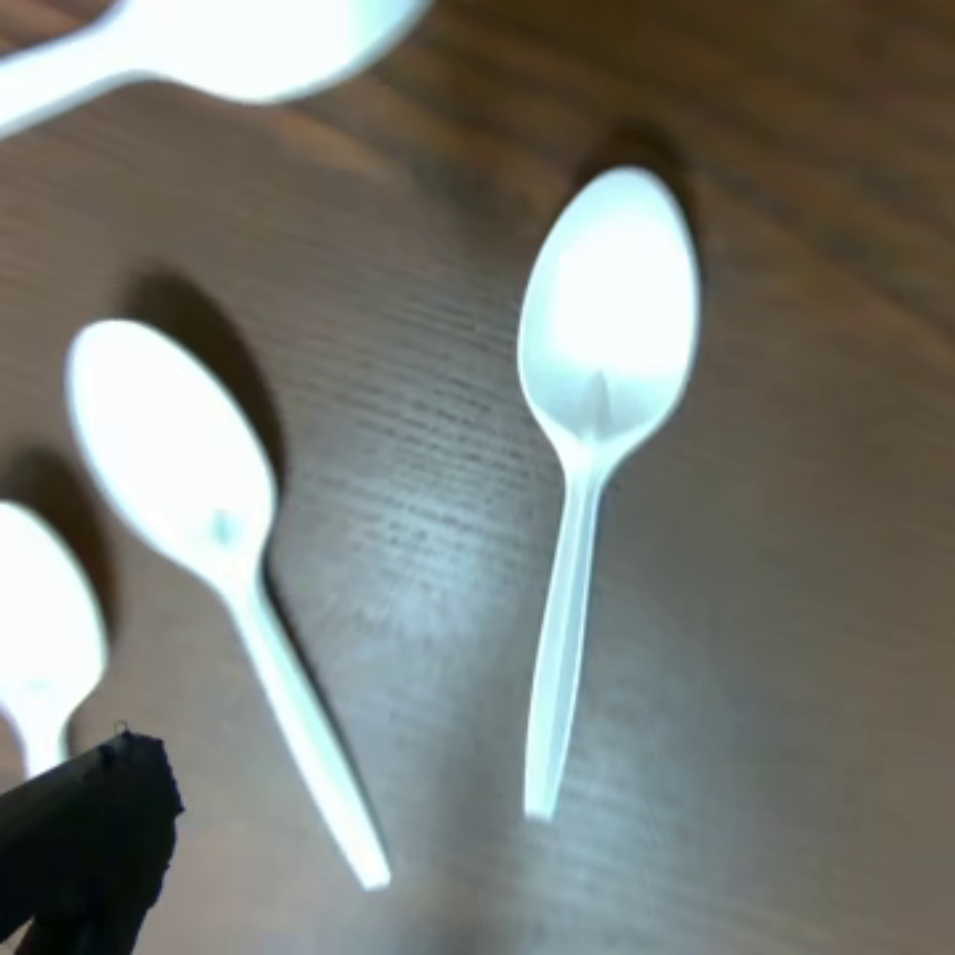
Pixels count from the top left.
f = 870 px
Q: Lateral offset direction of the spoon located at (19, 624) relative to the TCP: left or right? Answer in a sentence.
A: The lateral correction needed for the spoon located at (19, 624) is to the left.
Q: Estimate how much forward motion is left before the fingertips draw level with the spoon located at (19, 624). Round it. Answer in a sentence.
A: Looking down the gripper's axis, the fingertips are behind the spoon located at (19, 624) by 0.10m.
